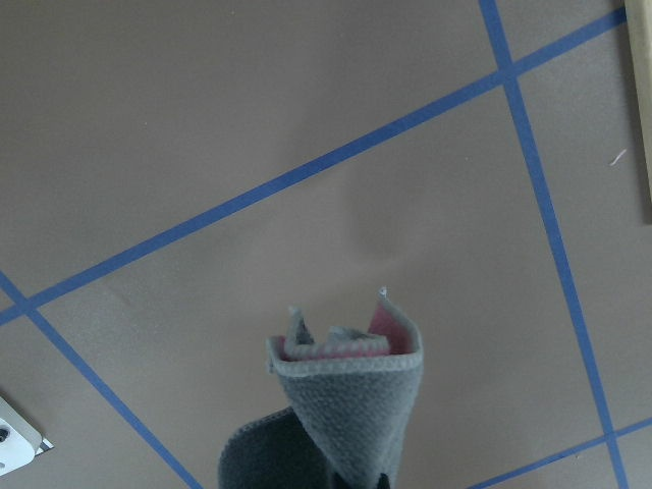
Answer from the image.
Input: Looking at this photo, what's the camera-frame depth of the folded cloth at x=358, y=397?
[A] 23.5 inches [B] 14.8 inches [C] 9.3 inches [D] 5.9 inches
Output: D
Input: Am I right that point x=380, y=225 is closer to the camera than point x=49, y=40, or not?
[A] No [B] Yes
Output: A
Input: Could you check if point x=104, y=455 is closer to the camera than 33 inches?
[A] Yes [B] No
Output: A
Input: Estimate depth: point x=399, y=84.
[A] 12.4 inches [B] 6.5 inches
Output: A
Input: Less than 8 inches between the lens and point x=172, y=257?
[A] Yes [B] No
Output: B
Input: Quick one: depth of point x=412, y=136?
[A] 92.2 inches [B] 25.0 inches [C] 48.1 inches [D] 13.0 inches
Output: D
